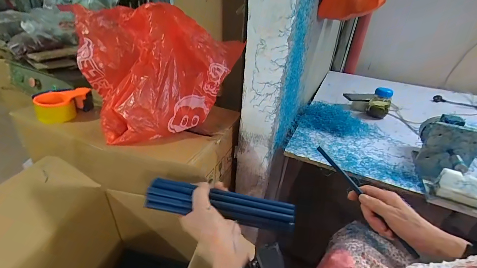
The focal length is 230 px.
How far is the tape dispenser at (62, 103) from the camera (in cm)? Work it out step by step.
Endpoints: (32, 99), (91, 91)
Physical size ≈ 16.6 cm
Apparent size = √((91 - 32)² + (99 - 91)²) = 60 px
Depth = focal length · physical size / apparent size = 230 · 16.6 / 60 = 63.6 cm
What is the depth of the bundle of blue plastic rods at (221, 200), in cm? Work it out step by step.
Endpoints: (146, 191), (294, 220)
Physical size ≈ 24.4 cm
Apparent size = √((294 - 146)² + (220 - 191)²) = 151 px
Depth = focal length · physical size / apparent size = 230 · 24.4 / 151 = 37.2 cm
